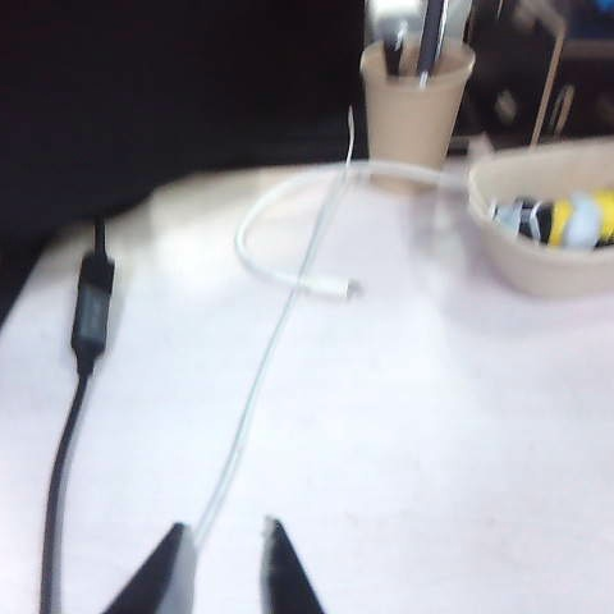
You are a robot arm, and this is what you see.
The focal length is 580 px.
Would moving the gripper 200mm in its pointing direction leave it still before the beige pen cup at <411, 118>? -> Yes
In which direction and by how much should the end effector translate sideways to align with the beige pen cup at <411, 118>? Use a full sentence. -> The lateral offset of the beige pen cup at <411, 118> from the gripper fingertips is 8.8cm right.
